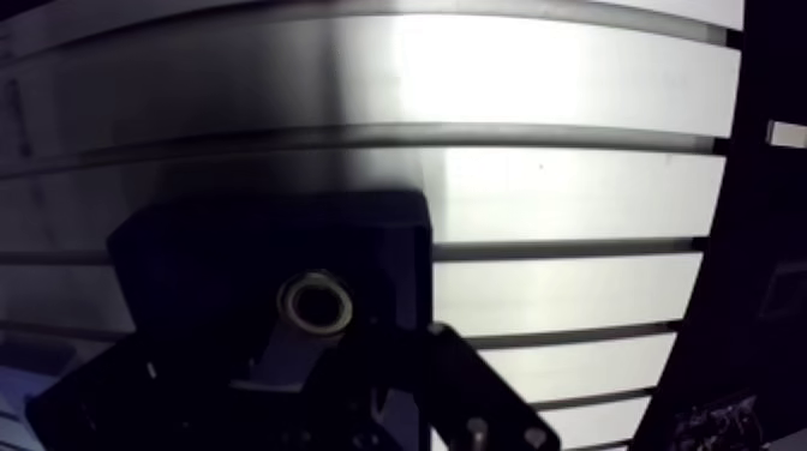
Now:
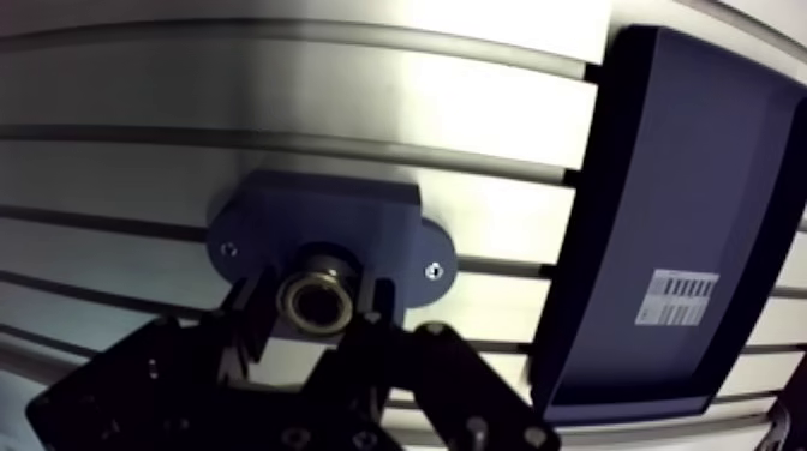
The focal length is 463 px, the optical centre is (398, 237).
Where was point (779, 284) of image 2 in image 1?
hidden
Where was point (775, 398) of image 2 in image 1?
out of view
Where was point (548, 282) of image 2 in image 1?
hidden
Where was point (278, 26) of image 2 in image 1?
out of view
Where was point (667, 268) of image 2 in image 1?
hidden
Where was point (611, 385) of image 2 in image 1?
out of view
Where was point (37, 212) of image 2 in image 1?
out of view
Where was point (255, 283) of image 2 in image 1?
moved
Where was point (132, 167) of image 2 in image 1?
out of view
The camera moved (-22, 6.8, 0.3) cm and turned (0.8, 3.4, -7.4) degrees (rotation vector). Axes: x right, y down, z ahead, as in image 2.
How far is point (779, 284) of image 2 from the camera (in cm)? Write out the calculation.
Match in image 1: hidden, so can't triangulate
Depth by eye: about 23.2 cm
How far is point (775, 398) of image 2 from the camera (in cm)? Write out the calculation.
Match in image 1: out of view, so can't triangulate
Depth by eye: about 28.5 cm
